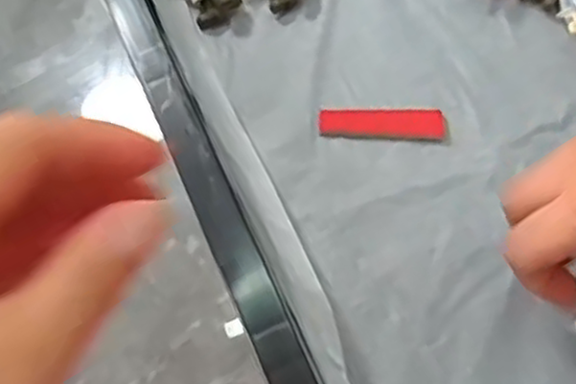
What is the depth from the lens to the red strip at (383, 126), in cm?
37.9
